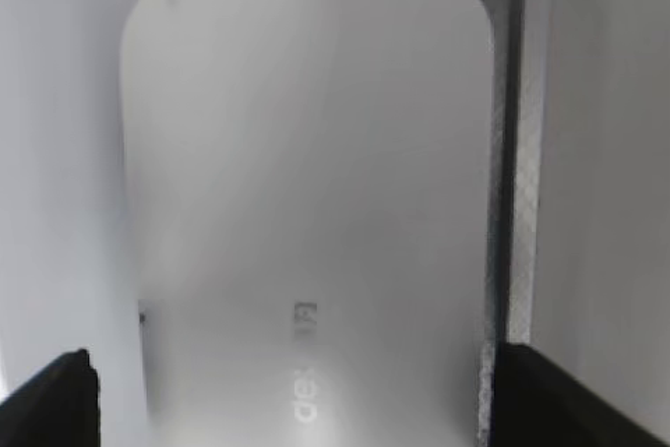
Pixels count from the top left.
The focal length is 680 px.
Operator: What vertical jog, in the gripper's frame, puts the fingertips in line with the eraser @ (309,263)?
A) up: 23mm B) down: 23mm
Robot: A) up: 23mm
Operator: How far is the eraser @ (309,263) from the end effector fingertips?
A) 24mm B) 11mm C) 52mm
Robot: A) 24mm
